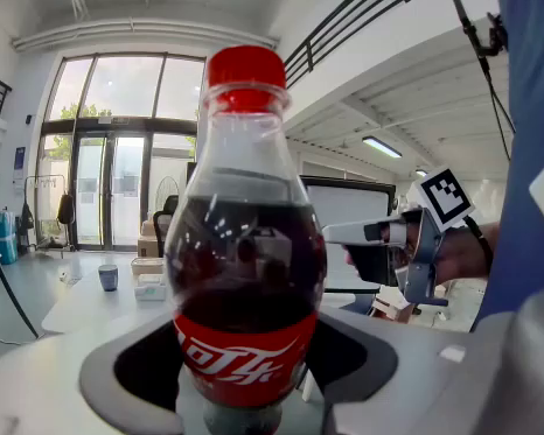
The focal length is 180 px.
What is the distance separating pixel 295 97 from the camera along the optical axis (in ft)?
7.332

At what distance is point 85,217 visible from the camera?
2.356m

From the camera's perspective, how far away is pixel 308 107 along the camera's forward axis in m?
2.044

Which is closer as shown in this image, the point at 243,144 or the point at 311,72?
the point at 243,144

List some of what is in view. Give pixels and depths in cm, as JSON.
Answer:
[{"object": "cola bottle", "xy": [246, 272], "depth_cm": 5.5}]

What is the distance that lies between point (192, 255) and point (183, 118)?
395.4cm

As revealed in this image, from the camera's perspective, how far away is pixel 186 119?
3.012 meters

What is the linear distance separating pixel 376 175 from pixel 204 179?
5815mm

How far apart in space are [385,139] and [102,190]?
543.5 centimetres

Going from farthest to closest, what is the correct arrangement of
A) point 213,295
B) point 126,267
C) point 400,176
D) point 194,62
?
point 400,176 → point 194,62 → point 126,267 → point 213,295

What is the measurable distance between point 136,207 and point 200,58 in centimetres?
351.3

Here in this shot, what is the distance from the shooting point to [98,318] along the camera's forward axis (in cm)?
30.6

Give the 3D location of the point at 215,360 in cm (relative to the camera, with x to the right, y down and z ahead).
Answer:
(-2.2, 6.1, 5.9)

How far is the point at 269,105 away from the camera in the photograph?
0.203 ft

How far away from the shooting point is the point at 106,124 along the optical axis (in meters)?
2.284

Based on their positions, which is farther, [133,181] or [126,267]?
[133,181]

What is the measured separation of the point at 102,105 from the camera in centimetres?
216.2

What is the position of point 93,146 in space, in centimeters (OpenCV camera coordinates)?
(-341.6, -146.5, 225.5)
